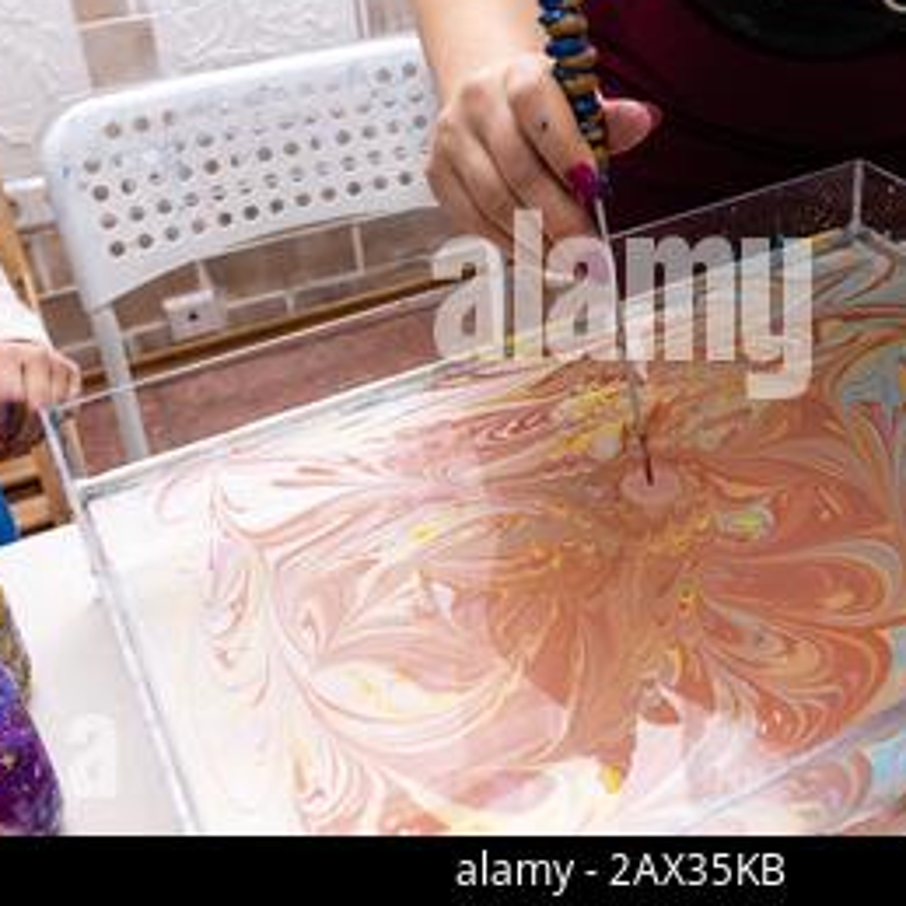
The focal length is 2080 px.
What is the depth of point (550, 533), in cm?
94.8
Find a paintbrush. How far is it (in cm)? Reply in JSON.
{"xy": [592, 134], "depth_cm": 94.6}
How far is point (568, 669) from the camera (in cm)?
87.3
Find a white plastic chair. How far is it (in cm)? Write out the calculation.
Location: (229, 173)
Opposite edges: (68, 250), (428, 75)
Size in the image = √((428 - 68)² + (250 - 75)²) = 400 px
Physical size ≈ 26.8 cm
Depth = focal length × physical size / size in the image = 2080 × 26.8 / 400 = 139.4 cm
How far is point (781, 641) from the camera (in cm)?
88.3
